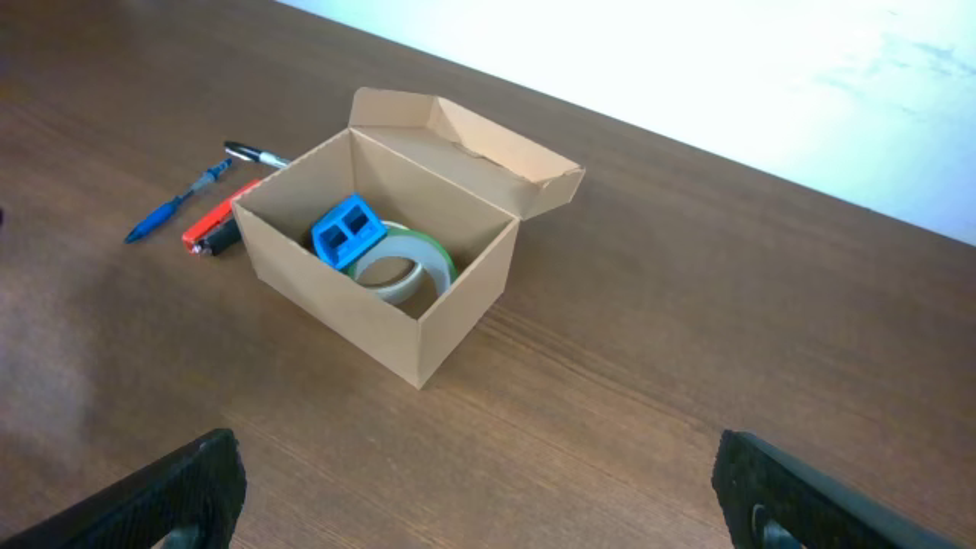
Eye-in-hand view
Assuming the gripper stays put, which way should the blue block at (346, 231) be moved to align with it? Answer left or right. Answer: right
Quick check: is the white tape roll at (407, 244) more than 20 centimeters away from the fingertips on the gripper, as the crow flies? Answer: yes
